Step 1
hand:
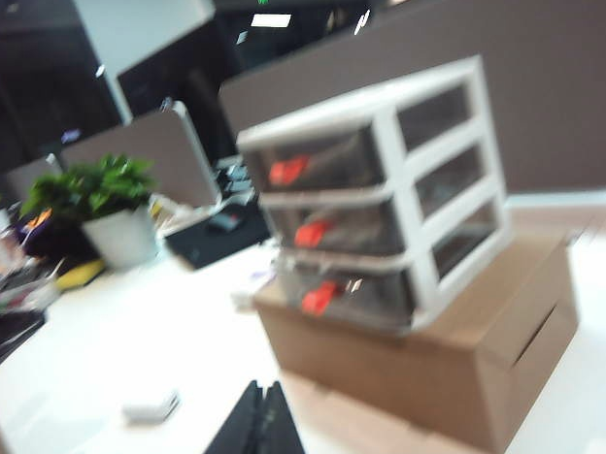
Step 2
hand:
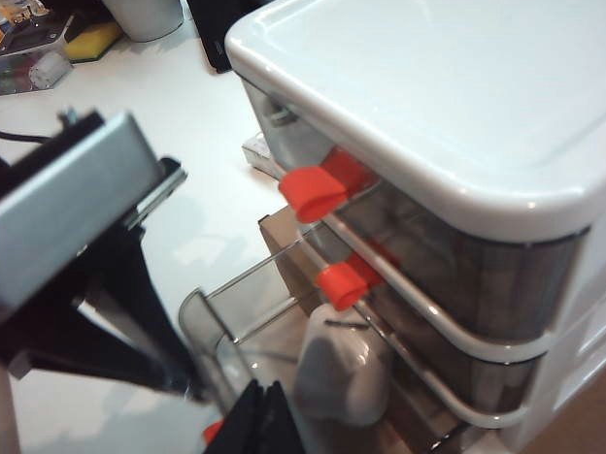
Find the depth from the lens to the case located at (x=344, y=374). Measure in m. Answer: 0.202 metres
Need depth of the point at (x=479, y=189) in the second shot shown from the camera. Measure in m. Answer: 0.083 metres
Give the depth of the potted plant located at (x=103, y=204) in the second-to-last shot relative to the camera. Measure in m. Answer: 1.029 metres
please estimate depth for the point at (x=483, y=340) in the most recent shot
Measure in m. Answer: 0.117 metres
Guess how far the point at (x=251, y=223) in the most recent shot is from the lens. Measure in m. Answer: 0.454 metres
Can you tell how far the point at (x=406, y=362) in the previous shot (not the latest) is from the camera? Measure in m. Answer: 0.315 metres
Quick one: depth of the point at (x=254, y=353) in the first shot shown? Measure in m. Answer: 0.513 metres
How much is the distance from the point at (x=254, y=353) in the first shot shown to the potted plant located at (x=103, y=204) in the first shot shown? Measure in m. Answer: 0.686 metres
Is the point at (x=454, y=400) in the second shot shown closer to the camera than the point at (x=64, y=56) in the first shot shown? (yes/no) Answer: yes
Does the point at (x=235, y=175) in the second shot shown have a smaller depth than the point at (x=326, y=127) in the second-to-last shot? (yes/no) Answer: no
